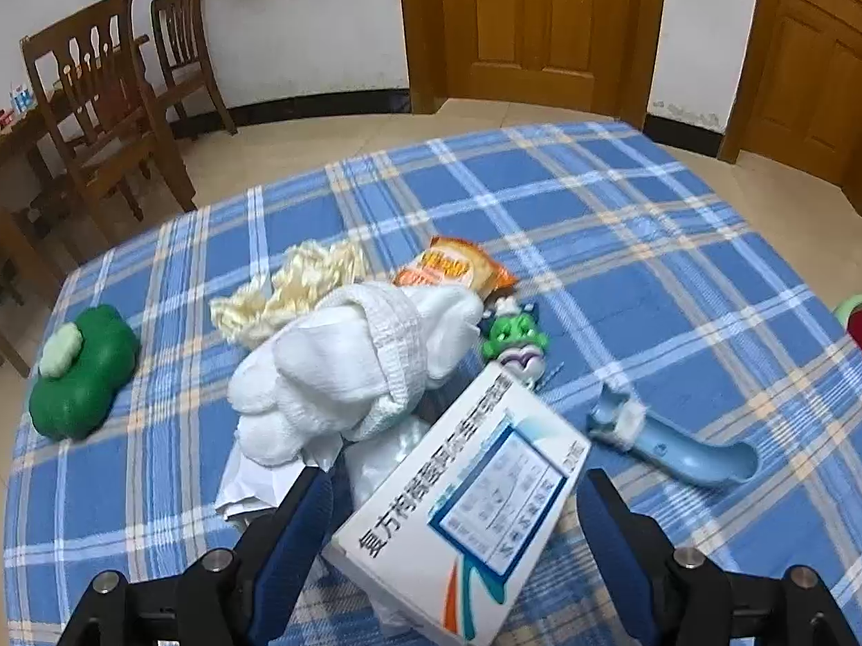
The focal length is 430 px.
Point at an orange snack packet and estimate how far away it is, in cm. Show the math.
Pixel: (450, 260)
Endpoints: (413, 259), (512, 275)
Apparent size = sqrt((512 - 413)^2 + (275 - 259)^2) = 100 px
Physical size ≈ 5.1 cm
Distance from the camera = focal length * physical size / apparent size = 430 * 5.1 / 100 = 21.9 cm
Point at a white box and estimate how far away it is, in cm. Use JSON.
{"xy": [447, 544], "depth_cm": 10.3}
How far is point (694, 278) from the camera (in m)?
0.220
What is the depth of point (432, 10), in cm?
129.9
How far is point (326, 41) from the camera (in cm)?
137.3
